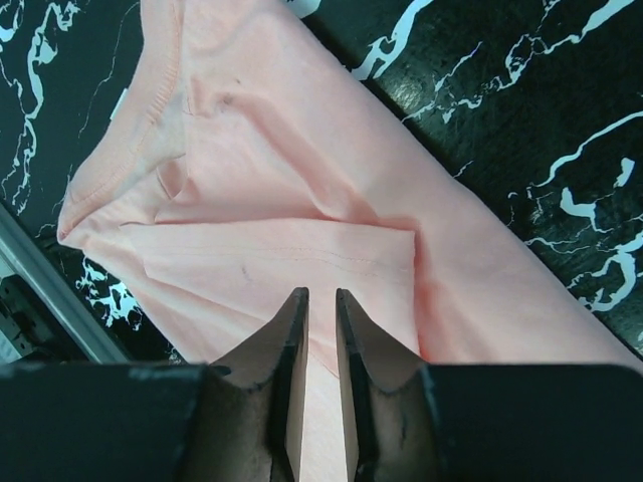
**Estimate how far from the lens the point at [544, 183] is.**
16.6 centimeters.

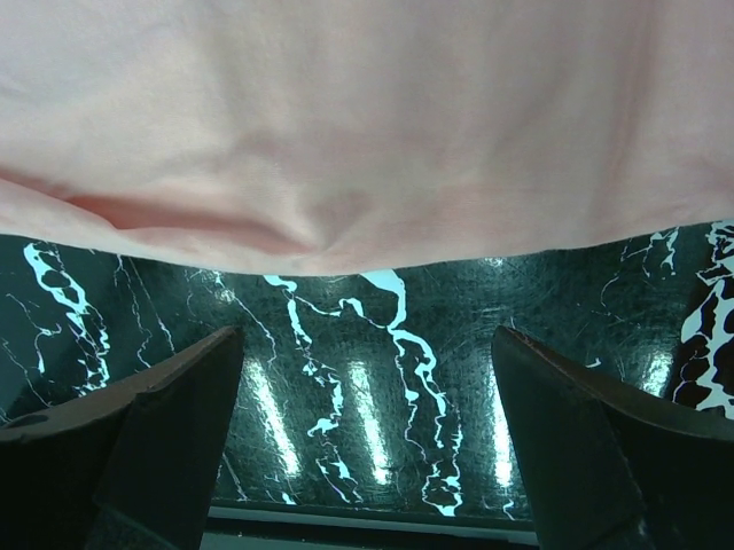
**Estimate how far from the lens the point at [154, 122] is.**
17.4 centimeters.

